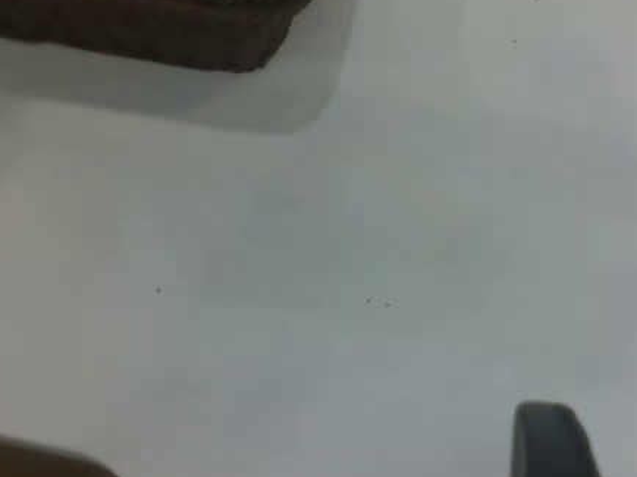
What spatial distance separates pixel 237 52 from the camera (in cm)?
49.1

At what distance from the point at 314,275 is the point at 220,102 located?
124 millimetres

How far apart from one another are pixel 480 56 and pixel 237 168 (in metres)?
0.161

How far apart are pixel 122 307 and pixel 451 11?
10.47 inches

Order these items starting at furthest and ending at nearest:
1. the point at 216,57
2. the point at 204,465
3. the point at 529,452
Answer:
1. the point at 216,57
2. the point at 204,465
3. the point at 529,452

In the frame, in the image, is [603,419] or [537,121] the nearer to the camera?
[603,419]

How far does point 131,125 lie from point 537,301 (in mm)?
247

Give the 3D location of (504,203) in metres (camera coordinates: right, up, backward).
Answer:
(0.101, 0.019, -0.485)

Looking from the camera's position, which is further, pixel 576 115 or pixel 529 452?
pixel 576 115

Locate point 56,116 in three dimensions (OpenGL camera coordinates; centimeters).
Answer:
(-14.9, 6.9, -51.9)

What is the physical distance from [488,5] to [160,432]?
12.57 inches

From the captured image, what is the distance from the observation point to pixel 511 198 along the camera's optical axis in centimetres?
48.5

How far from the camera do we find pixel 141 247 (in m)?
0.478

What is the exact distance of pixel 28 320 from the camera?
461 millimetres

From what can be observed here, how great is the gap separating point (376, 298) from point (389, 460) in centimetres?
8.4

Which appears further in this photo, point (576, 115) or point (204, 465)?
point (576, 115)

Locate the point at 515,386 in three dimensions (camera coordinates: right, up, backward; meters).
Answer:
(0.097, -0.073, -0.436)

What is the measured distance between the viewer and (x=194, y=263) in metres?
0.473

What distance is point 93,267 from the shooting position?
1.554 feet

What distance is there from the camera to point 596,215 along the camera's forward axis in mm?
479

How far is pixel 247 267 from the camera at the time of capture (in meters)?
0.471

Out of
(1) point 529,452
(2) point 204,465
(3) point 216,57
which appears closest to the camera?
(1) point 529,452

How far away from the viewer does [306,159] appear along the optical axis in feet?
1.645
